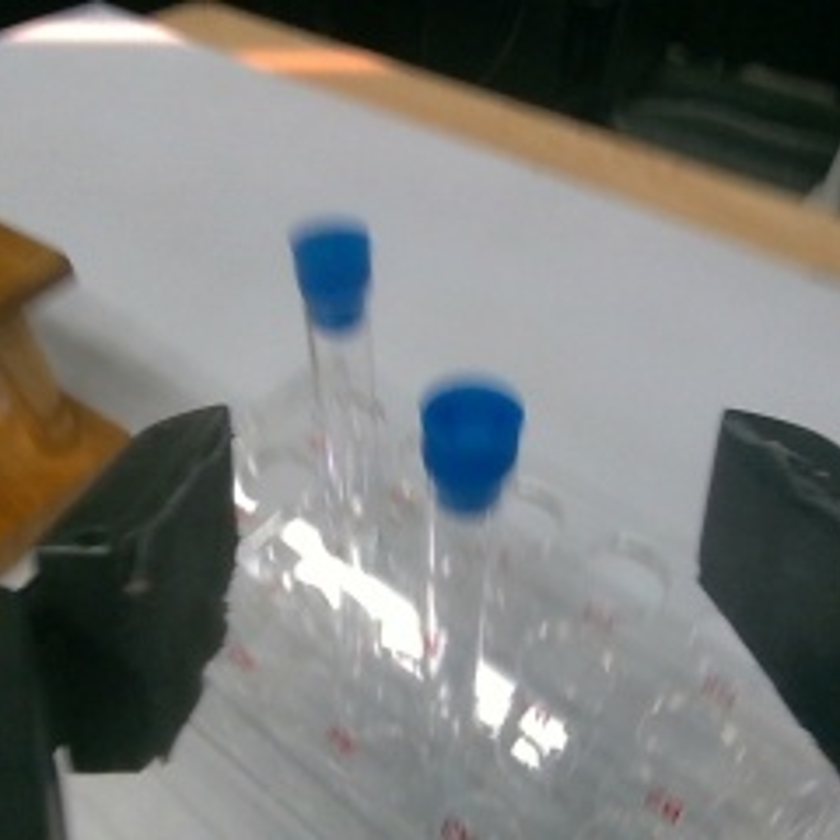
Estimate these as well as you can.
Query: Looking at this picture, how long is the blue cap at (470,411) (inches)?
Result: 0.9 in
